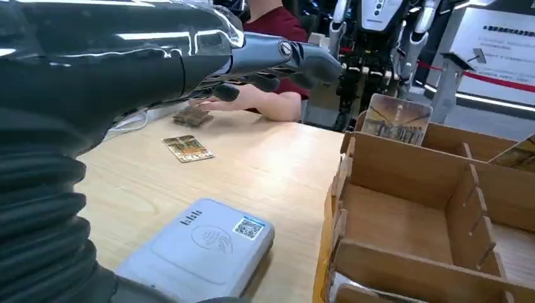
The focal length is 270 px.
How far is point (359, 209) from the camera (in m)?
0.235
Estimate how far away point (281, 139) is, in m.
0.536
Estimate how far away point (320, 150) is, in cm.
50.7
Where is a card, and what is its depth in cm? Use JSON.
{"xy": [396, 120], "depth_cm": 24.4}
